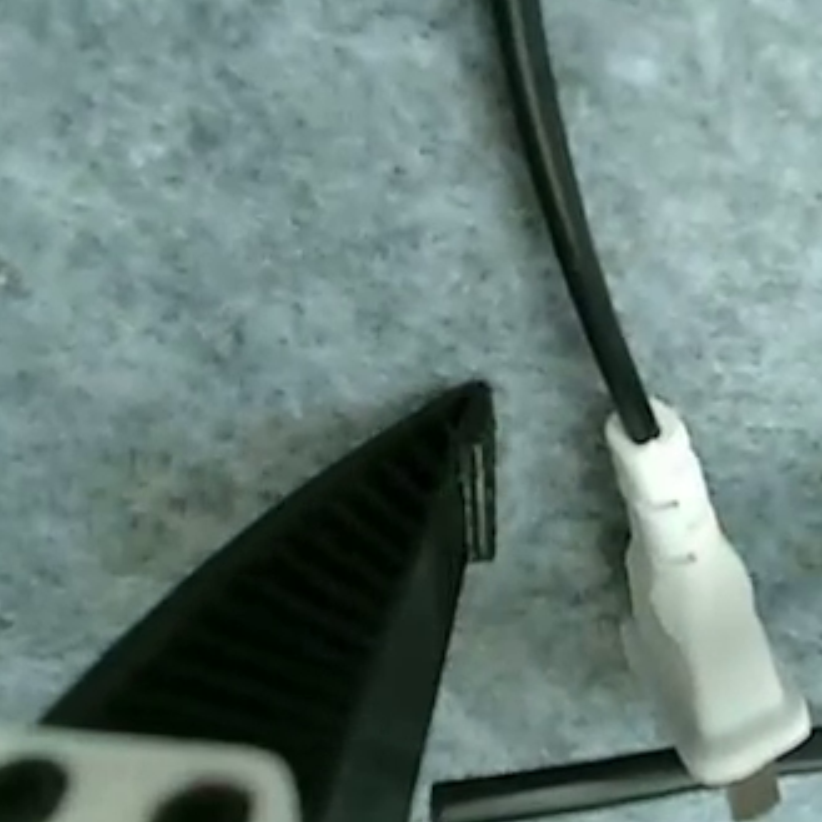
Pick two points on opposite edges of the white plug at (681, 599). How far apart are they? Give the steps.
Physical size ≈ 4.0 cm
Opposite edges: (605, 422), (755, 771)
Size in the image = √((755 - 605)² + (771 - 422)²) = 380 px
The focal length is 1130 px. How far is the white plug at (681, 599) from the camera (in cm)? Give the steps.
Depth = focal length × physical size / size in the image = 1130 × 4.0 / 380 = 11.9 cm
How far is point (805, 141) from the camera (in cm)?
10.0
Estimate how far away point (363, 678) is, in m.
0.089
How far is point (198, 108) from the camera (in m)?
0.104
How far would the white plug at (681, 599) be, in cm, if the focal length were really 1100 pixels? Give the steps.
Depth = focal length × physical size / size in the image = 1100 × 4.0 / 380 = 11.6 cm
